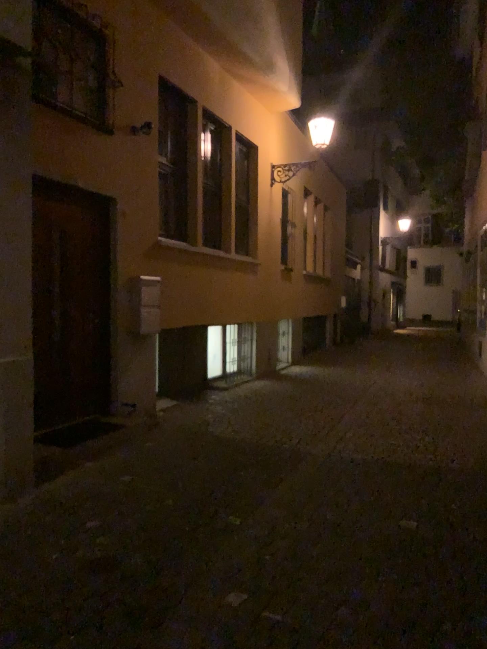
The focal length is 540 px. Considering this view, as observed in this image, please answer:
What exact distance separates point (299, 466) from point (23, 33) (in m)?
4.04

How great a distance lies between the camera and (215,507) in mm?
3887

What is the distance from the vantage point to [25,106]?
3.72 m

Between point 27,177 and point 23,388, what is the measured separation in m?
1.51

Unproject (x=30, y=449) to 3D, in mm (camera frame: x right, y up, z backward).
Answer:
(-1552, -962, -3984)

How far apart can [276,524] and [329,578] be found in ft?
2.37

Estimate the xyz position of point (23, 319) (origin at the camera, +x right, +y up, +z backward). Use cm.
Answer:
(-159, -1, -394)

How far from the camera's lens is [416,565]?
3.08 meters

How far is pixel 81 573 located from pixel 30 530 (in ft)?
2.03

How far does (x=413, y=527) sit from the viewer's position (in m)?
3.57

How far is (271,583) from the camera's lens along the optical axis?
2.90 m

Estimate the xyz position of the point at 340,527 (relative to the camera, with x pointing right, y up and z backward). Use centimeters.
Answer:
(64, -138, -358)

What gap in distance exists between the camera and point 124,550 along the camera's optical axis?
3.20 metres

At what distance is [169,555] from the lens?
125 inches

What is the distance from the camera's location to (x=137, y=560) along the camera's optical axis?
3.09 meters

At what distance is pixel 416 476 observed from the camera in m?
4.55
